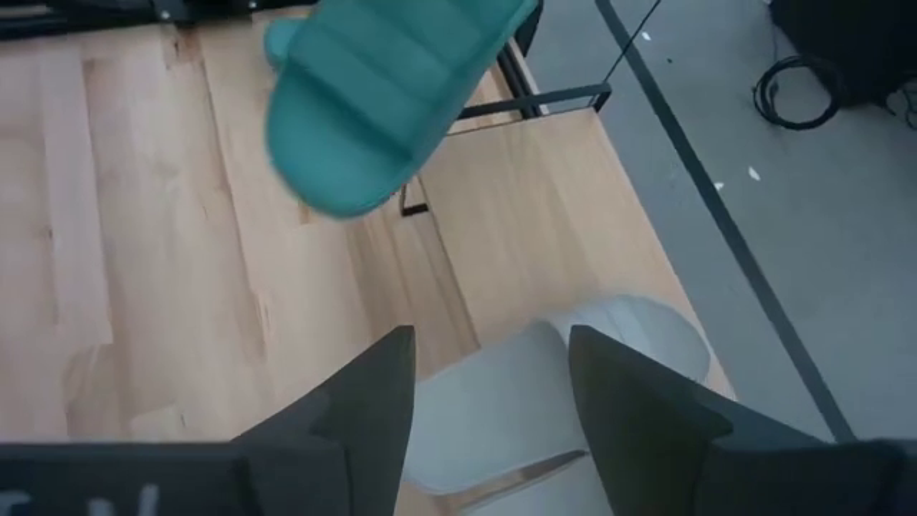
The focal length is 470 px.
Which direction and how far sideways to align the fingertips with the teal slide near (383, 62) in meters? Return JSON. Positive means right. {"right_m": -0.048}
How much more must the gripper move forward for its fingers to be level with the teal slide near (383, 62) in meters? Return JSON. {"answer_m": 0.161}
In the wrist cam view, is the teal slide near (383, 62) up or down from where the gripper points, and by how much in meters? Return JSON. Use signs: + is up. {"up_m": 0.068}
